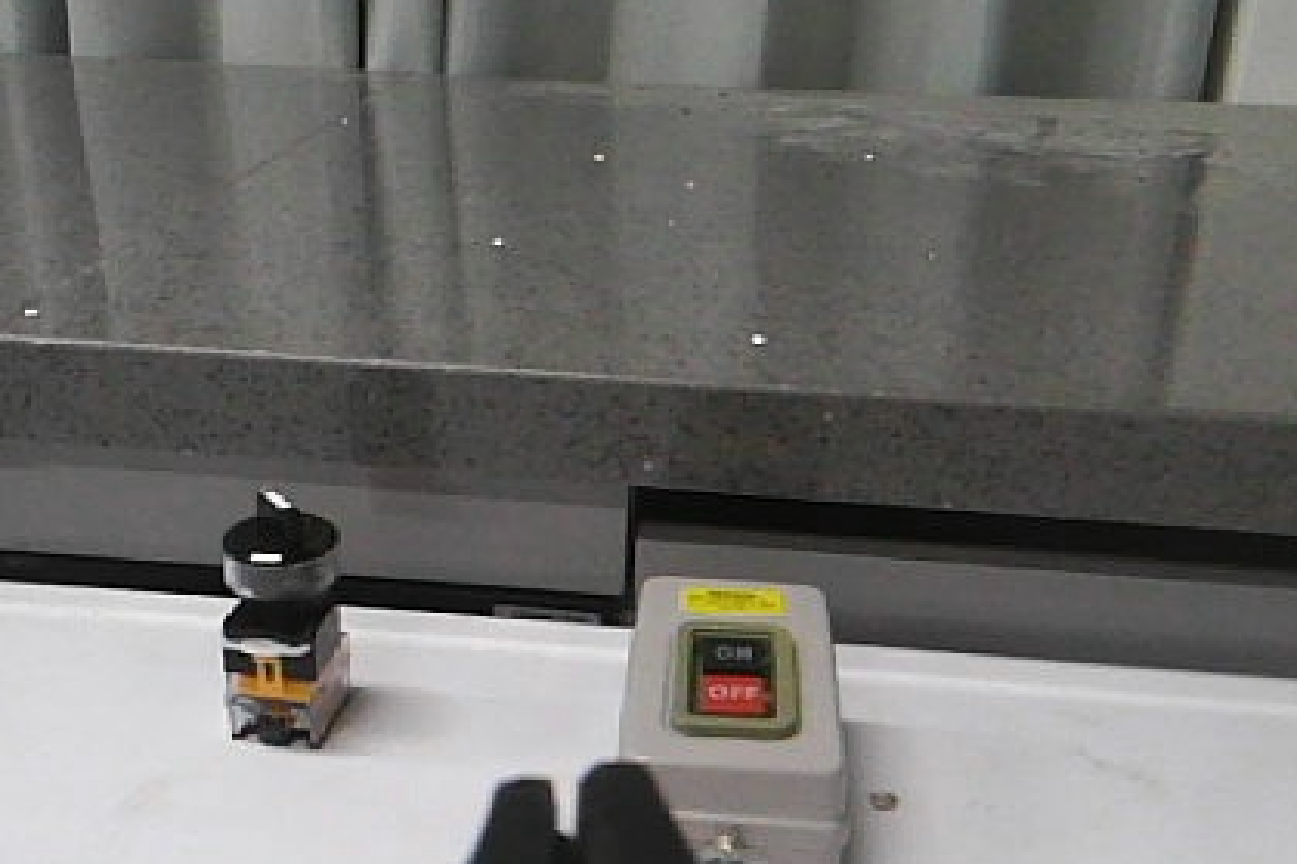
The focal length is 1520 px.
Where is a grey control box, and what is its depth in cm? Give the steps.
Position in the image: (732, 679)
Edge pixels: (620, 749), (843, 749)
Apparent span = 843 - 620 = 223 px
True span ~ 5.6 cm
Distance = focal length * true span / apparent span = 1520 * 5.6 / 223 = 38.2 cm
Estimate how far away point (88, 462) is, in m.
0.548
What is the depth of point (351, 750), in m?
0.466
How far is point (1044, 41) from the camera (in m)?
1.052
